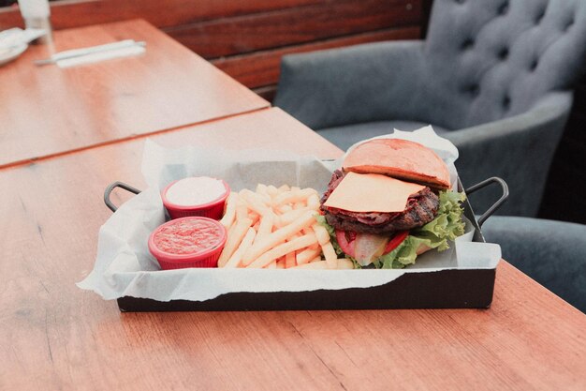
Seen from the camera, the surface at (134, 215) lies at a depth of 85.0 centimetres.
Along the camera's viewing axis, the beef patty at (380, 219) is 78.7 centimetres out.
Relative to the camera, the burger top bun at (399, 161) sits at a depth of 83.2 centimetres.
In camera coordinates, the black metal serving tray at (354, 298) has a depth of 77.3 centimetres.
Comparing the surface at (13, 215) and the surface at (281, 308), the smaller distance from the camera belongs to the surface at (281, 308).
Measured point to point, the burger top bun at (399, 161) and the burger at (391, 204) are 5.7 centimetres apart.
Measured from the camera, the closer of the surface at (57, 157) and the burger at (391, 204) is the burger at (391, 204).
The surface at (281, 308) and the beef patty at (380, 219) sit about 11.6 centimetres from each other.
